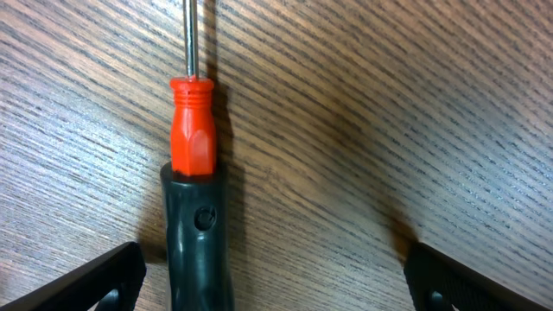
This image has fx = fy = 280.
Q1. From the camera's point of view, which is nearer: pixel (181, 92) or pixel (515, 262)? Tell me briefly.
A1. Between pixel (181, 92) and pixel (515, 262), the one that comes first in depth is pixel (181, 92).

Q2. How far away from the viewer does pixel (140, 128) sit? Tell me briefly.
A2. The camera sees pixel (140, 128) at a depth of 8.3 cm.

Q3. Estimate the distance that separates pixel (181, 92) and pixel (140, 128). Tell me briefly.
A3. The actual distance between pixel (181, 92) and pixel (140, 128) is close to 2.3 cm.

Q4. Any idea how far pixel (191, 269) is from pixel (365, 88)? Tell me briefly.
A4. Pixel (191, 269) and pixel (365, 88) sit about 7.1 cm from each other.

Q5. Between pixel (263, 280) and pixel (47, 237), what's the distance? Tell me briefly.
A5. Pixel (263, 280) and pixel (47, 237) are 8.0 cm apart.

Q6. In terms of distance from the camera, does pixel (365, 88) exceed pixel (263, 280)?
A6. No

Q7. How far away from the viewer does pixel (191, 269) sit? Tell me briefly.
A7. Pixel (191, 269) appears at a camera distance of 8.0 cm.

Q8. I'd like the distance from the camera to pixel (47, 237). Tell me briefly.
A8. Along the camera's viewing axis, pixel (47, 237) is 10.0 cm out.

